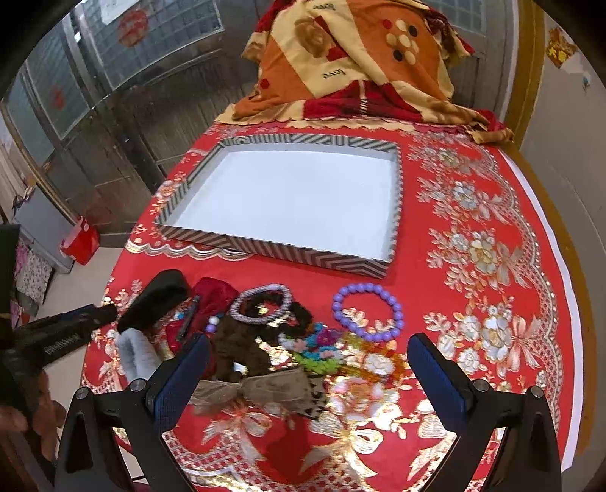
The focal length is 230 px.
> What's the distance to point x=341, y=151 from the camera position?
1. 19.9 cm 2. 11.1 cm 3. 35.5 cm 4. 6.2 cm
3
> Answer this for the image: point x=229, y=426 closer to the camera than point x=315, y=276?
1. No 2. Yes
2
> At what distance from the camera does point x=388, y=452 appear?
1. 15.4 cm 2. 30.4 cm
1
> depth from camera for point x=276, y=140
1. 13.6 cm 2. 22.5 cm 3. 37.2 cm 4. 61.6 cm
3
> Tell me the distance between point x=341, y=151 and point x=315, y=276.
1. 23.3 cm 2. 13.5 cm 3. 7.8 cm 4. 4.5 cm
1
> What is the depth value of point x=164, y=177?
1. 494.4 cm 2. 229.6 cm 3. 106.6 cm
3
> Now find how far point x=276, y=140 is from point x=164, y=177.
1. 70.3 cm 2. 47.2 cm 3. 104.9 cm 4. 31.6 cm
3
